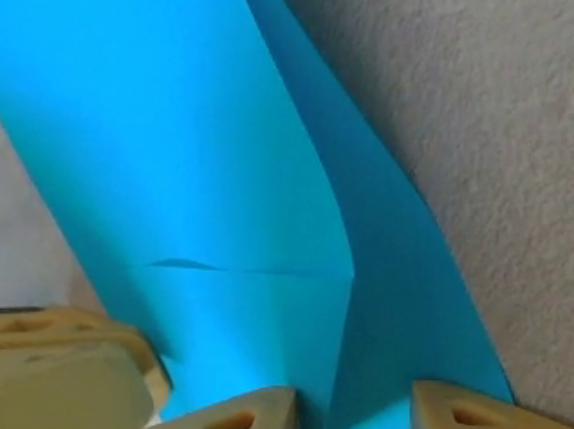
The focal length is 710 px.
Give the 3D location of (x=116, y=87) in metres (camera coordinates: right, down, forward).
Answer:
(-0.025, -0.019, 0.108)

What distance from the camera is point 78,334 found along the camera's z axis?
0.144 meters

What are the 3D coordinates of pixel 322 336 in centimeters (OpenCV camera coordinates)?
(0.5, 1.7, 10.0)

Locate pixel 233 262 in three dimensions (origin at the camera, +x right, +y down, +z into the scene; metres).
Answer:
(-0.008, 0.007, 0.109)

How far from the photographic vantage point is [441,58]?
0.067 metres

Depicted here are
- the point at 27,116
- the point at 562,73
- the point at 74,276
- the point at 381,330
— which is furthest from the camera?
the point at 74,276

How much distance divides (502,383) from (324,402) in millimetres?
32

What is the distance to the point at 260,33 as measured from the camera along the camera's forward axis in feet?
0.268

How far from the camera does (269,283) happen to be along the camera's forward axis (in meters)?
0.105

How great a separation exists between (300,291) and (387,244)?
0.066 ft

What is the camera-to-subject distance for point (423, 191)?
0.077m

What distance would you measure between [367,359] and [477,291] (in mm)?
23

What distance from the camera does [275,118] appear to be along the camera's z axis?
87mm

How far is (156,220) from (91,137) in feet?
0.058

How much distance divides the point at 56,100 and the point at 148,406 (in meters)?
0.057

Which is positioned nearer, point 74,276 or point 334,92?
point 334,92

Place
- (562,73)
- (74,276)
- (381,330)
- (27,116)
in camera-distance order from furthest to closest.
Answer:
(74,276) > (27,116) > (381,330) > (562,73)

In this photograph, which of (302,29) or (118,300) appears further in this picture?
(118,300)

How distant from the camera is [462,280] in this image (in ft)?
0.258

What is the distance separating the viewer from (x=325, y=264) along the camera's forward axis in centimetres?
9.3

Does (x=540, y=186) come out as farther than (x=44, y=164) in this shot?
No

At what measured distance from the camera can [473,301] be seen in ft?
0.259
